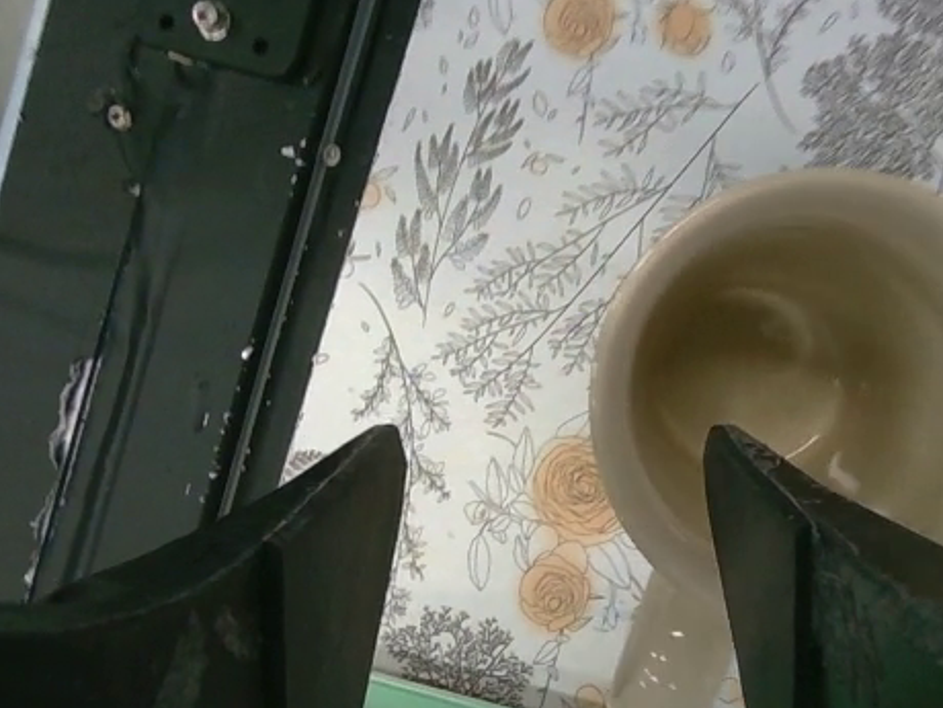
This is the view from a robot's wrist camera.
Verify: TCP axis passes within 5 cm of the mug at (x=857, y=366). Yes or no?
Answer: No.
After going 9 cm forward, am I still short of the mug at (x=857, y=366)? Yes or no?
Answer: No.
